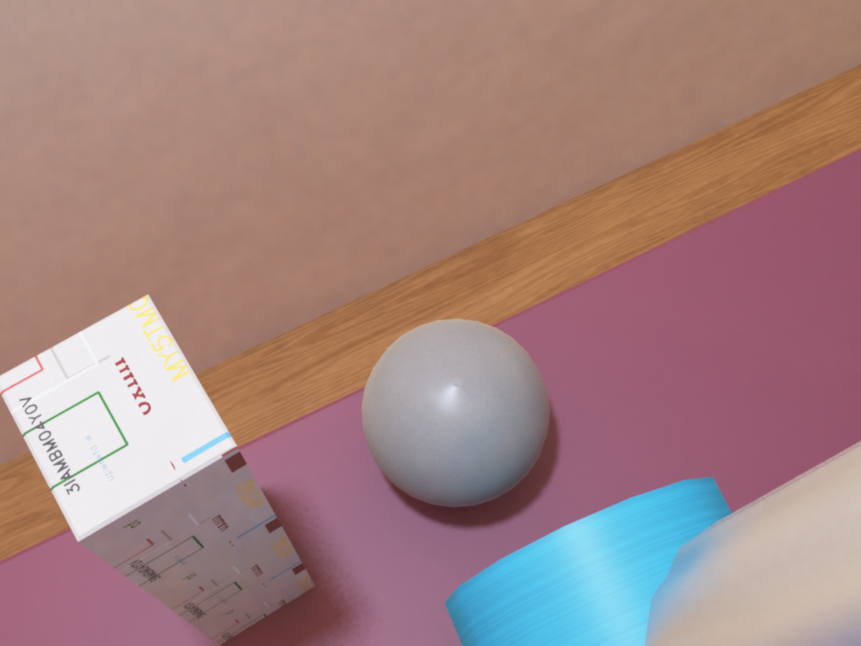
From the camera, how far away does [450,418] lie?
0.40 m

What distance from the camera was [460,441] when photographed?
15.65 inches

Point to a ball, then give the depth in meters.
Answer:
(455, 413), 0.397 meters

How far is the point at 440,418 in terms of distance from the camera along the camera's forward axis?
1.303 feet

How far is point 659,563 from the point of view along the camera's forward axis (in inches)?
11.94

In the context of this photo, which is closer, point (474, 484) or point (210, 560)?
point (210, 560)

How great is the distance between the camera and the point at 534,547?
30.9 cm

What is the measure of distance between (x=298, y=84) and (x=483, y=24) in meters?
0.15

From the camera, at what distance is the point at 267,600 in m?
0.41

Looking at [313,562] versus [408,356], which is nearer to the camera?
[408,356]

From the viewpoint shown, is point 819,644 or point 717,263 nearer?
point 819,644

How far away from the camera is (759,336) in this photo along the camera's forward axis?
1.561ft

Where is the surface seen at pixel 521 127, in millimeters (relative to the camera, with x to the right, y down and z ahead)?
(83, -178, 1099)

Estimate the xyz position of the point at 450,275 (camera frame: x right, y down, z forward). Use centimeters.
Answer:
(2.1, -5.0, 127.1)

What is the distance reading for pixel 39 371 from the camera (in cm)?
27.5

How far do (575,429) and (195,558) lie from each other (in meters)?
0.18

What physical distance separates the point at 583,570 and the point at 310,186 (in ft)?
2.42

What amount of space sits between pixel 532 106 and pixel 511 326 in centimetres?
62.9
